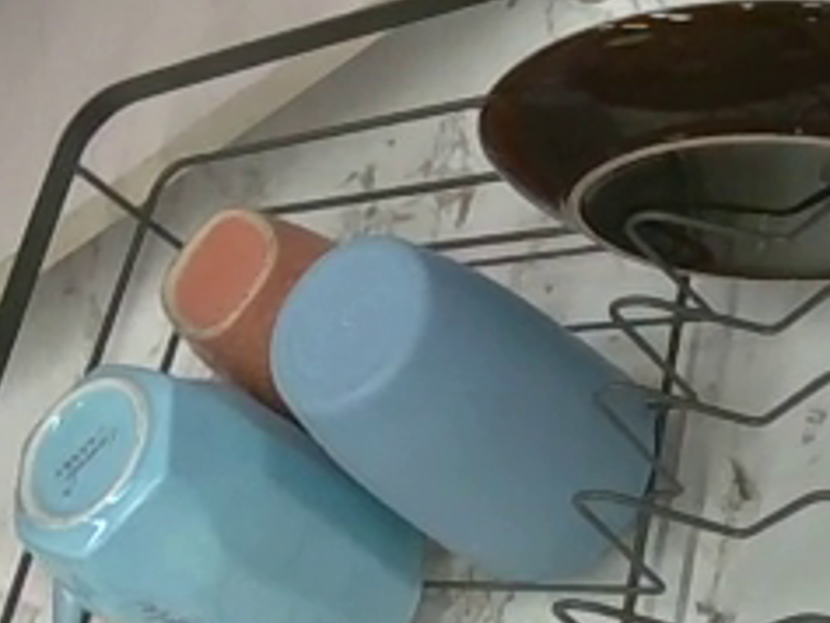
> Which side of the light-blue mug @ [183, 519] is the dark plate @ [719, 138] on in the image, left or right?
Right.
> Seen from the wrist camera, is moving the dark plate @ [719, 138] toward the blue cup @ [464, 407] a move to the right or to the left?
Left.
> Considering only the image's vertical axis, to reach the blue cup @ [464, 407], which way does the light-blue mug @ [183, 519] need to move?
Up.
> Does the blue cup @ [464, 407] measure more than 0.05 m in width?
Yes.
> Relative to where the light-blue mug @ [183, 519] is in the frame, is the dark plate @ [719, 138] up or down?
Up.
